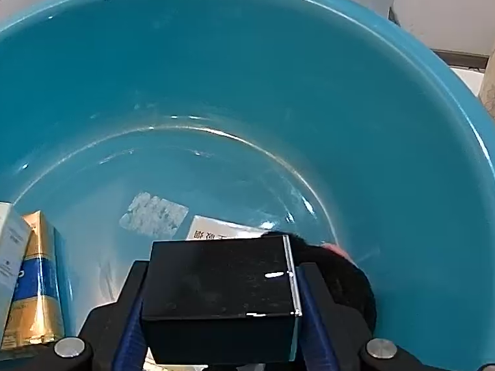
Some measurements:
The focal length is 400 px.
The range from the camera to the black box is 97 mm.
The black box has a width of 40 mm.
